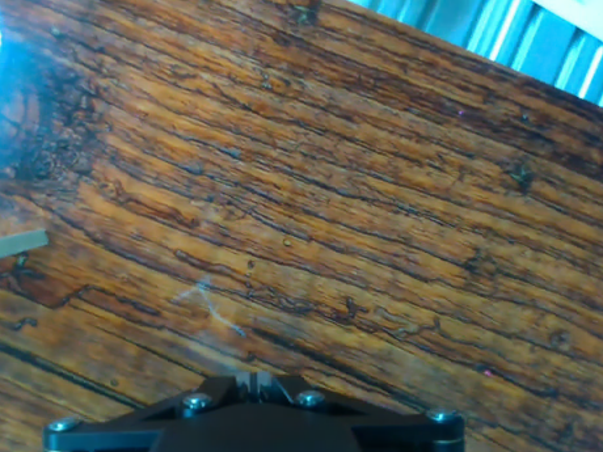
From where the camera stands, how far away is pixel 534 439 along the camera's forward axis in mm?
501

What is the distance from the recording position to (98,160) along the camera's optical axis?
1.466 ft

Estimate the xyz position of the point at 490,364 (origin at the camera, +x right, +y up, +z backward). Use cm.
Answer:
(15.3, -11.3, -49.4)

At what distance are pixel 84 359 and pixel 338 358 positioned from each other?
0.20 metres

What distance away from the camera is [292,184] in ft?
1.53

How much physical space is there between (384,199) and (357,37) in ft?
0.42

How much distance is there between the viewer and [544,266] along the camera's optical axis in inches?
19.49

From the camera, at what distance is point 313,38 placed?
46.3cm

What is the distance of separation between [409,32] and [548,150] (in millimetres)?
147

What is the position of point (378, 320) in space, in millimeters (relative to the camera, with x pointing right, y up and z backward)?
(61, -76, -481)

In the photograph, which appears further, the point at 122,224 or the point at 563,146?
the point at 563,146

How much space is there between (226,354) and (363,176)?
17.9 centimetres

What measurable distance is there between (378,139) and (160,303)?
21.5 centimetres

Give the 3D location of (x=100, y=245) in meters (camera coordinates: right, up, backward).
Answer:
(-0.156, -0.015, -0.451)

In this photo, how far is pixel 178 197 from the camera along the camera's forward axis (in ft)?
1.50

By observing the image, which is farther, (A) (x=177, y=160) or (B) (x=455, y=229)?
(B) (x=455, y=229)

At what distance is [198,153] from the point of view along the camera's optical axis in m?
0.46

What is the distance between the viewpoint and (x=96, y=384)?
0.46m

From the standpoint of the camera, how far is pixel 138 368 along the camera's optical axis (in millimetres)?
460

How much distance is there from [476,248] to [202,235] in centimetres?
22.0

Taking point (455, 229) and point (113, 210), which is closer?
point (113, 210)
